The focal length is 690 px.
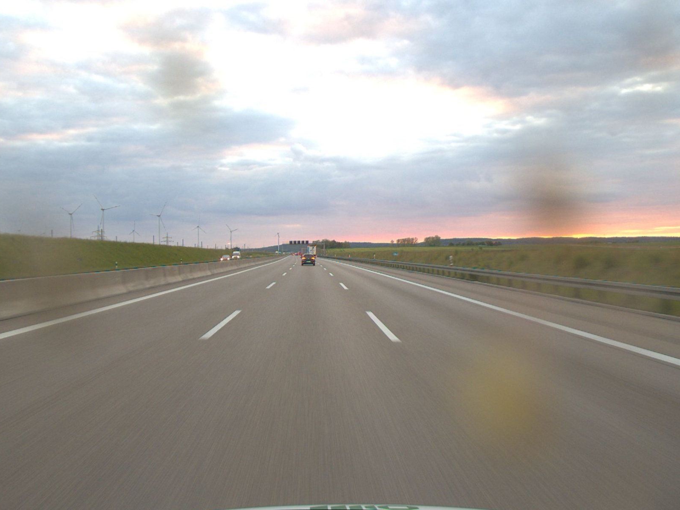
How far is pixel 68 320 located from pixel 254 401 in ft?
31.2

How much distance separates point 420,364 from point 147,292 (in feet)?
57.4

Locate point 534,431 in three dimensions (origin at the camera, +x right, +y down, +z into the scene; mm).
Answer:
(1693, 1468, 6021)

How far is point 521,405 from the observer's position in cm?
701

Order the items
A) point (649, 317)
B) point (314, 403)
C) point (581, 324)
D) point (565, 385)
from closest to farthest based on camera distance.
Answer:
point (314, 403) < point (565, 385) < point (581, 324) < point (649, 317)

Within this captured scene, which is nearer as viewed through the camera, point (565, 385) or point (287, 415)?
point (287, 415)

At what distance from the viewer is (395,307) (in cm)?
1951

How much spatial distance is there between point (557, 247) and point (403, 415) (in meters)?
31.8

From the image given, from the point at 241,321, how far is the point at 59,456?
10.0 m

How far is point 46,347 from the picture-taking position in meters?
10.8

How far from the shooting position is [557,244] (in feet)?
119

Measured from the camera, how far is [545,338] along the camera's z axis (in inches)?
493

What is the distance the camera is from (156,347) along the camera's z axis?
36.0 feet

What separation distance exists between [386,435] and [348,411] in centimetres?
87

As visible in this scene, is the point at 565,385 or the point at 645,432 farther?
the point at 565,385

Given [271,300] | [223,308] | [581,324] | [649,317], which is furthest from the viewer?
[271,300]

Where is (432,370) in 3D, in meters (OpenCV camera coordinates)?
(1.21, 1.45, 9.05)

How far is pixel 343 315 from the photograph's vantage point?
16882mm

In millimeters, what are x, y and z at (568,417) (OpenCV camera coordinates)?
(2145, 1459, 6500)

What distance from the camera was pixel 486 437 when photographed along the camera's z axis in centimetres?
576

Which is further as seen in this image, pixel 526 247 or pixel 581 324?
pixel 526 247

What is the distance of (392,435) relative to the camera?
5.81 m

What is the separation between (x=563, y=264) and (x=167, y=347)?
1002 inches
